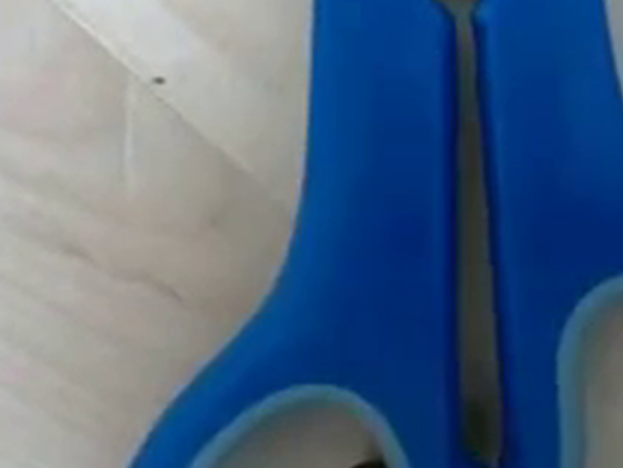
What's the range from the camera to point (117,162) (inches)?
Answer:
3.5
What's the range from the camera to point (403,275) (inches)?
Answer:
3.5
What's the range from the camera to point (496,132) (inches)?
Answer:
3.3
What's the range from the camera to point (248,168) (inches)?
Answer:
3.4
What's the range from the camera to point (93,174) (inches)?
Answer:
3.5
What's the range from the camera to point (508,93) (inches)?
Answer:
3.3
